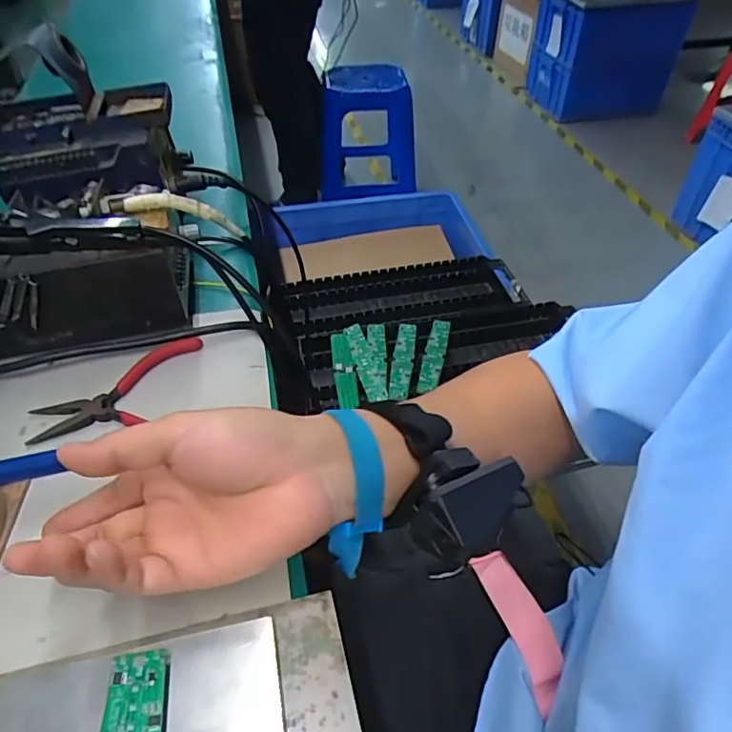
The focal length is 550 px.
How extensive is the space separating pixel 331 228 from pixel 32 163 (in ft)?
2.924

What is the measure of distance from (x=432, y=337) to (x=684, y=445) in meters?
0.525

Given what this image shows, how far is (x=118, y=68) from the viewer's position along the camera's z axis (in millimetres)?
1046

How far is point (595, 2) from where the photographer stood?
235.6 centimetres

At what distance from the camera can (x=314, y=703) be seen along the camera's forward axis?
0.262 meters

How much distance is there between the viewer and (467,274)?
3.016 feet

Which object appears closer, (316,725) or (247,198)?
(316,725)

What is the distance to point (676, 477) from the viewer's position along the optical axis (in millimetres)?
268

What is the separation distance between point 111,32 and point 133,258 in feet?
3.022

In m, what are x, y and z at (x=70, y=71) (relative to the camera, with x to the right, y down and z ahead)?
(-0.247, -0.246, 0.459)

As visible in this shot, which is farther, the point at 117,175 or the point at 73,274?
the point at 117,175

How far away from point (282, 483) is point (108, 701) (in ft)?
0.407

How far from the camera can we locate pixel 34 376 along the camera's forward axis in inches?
15.85

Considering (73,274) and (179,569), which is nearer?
(179,569)

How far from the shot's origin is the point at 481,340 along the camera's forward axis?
81.5 centimetres

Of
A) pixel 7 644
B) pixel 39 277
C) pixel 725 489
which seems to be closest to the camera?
pixel 725 489

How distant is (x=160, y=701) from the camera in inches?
9.82

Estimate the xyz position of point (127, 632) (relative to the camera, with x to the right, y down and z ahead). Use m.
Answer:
(-0.123, 0.138, 0.284)

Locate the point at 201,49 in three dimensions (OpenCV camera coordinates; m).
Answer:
(-0.261, -0.504, 0.875)

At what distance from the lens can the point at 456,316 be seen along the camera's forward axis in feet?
2.727

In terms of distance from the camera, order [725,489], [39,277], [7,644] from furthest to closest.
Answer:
[39,277]
[7,644]
[725,489]

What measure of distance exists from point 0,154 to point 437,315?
570mm

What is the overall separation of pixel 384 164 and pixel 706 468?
2.042 m
